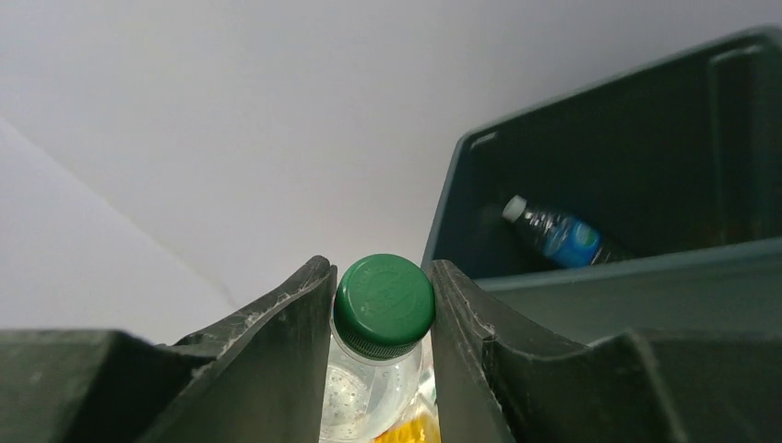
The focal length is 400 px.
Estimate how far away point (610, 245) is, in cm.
53.3
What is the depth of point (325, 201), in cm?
76.3
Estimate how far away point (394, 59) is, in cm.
56.2
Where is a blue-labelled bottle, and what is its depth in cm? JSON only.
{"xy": [561, 235], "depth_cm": 52.0}
